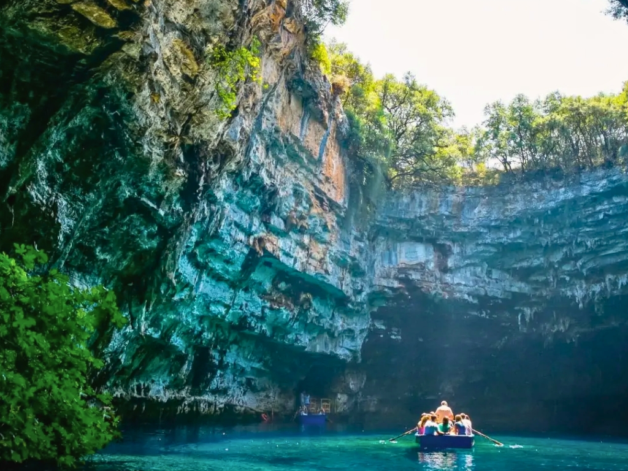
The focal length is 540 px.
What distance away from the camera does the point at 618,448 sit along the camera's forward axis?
71.1 feet

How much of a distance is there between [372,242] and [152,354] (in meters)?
14.8

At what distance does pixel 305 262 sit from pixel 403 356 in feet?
42.1

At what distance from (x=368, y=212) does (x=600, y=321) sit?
576 inches

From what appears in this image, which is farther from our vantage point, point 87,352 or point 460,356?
point 460,356

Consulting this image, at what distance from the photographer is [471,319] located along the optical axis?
3352 cm

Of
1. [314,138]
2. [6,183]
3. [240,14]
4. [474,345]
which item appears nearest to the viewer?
[6,183]

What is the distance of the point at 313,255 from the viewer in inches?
1049

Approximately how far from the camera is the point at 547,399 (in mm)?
34586

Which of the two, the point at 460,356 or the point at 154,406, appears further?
the point at 460,356

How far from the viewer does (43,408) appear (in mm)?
6495

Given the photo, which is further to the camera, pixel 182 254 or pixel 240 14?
pixel 182 254

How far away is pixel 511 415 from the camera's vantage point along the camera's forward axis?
1375 inches

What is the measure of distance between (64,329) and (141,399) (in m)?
15.4

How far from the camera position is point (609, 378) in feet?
108

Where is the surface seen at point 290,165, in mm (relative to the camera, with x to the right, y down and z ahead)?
(-1055, -3104, 23963)

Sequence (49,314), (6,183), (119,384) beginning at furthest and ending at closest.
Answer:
(119,384) → (6,183) → (49,314)

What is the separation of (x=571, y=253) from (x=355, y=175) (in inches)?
497

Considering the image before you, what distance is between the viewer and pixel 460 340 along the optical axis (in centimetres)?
3453

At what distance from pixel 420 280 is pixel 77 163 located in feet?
74.2

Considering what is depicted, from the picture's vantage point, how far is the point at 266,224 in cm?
2363

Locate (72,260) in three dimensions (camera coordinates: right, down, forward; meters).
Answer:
(-6.54, 0.69, 14.37)

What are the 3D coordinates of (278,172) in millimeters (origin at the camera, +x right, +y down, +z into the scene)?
(-1521, -2734, 23135)
